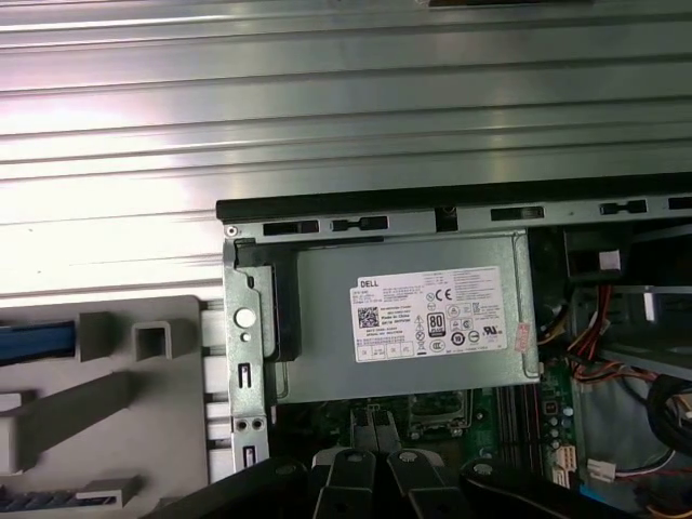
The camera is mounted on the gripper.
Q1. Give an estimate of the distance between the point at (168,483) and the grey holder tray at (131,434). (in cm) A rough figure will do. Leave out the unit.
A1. 5

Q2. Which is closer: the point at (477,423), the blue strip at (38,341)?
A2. blue strip at (38,341)

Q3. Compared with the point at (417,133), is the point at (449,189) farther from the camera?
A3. no

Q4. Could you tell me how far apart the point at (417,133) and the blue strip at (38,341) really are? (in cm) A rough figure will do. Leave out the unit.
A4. 34

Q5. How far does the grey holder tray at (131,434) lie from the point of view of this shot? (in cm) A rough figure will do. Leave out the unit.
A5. 36

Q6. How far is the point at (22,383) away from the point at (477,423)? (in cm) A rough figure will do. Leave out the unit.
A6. 38

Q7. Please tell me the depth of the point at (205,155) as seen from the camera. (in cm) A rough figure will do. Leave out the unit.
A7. 38

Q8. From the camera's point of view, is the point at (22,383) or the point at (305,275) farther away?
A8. point at (22,383)

